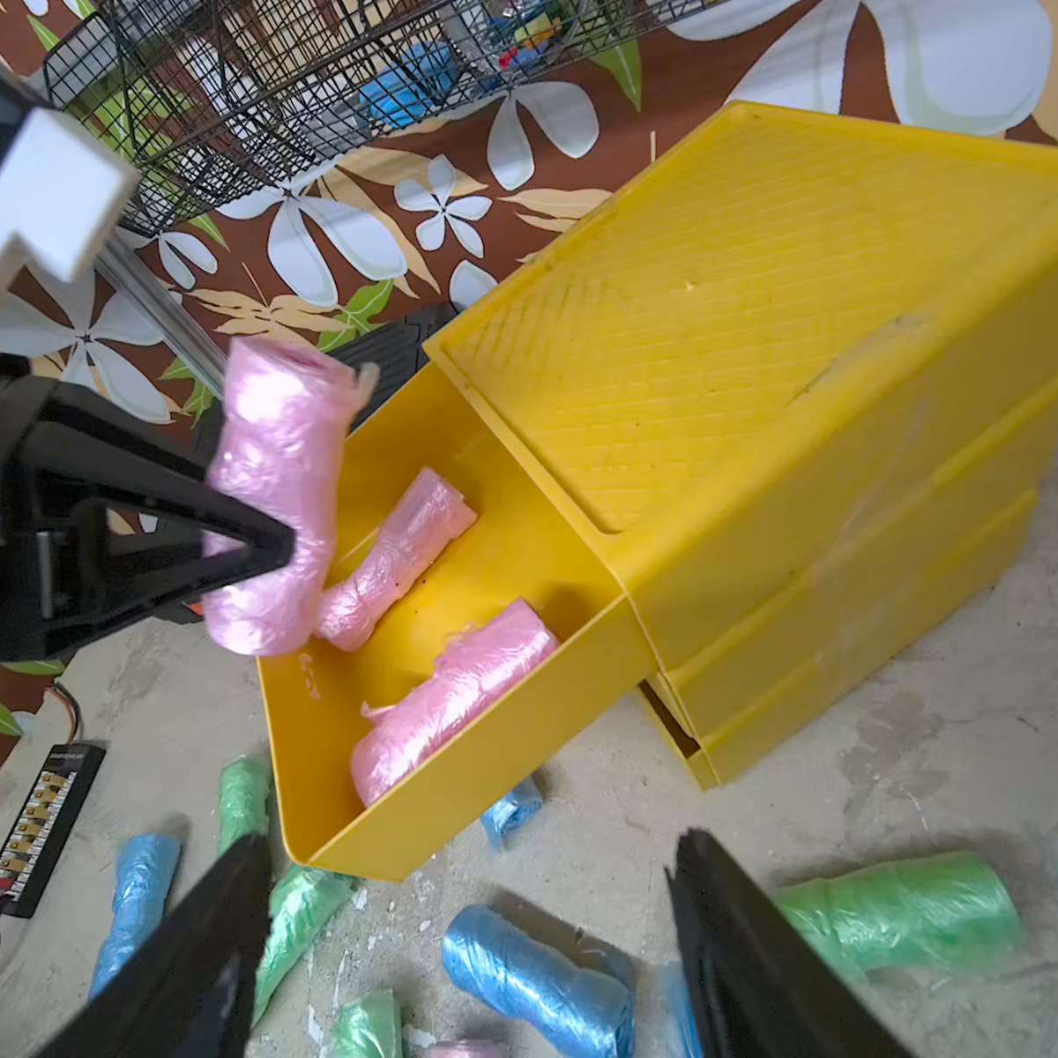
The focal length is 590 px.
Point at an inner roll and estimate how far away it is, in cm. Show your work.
Pixel: (394, 559)
Edges: (330, 641), (455, 487)
Size in the image = √((455 - 330)² + (641 - 487)²) = 198 px
Actual size ≈ 9.9 cm
Distance = focal length × actual size / size in the image = 590 × 9.9 / 198 = 29.5 cm
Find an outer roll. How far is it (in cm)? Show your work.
Pixel: (451, 696)
Edges: (352, 774), (539, 617)
Size in the image = √((539 - 352)² + (774 - 617)²) = 244 px
Actual size ≈ 9.7 cm
Distance = focal length × actual size / size in the image = 590 × 9.7 / 244 = 23.5 cm
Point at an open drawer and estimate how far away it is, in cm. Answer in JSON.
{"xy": [451, 806], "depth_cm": 22.2}
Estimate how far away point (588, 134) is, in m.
0.48
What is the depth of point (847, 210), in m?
0.23
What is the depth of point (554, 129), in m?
0.48
